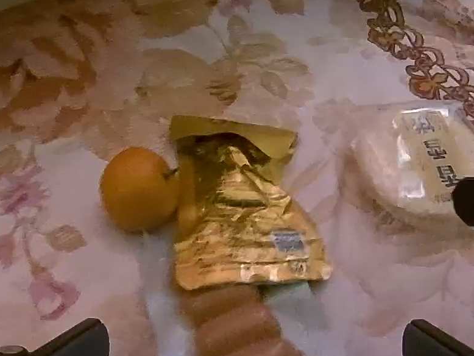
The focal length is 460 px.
If I put my fingers on the right side of the gold snack pouch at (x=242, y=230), from the camera's view, are they between the gold snack pouch and the small orange fruit at (x=140, y=186)?

No

In the horizontal range covered by the small orange fruit at (x=140, y=186) and the gold snack pouch, is the gold snack pouch at the left or right end?

Right

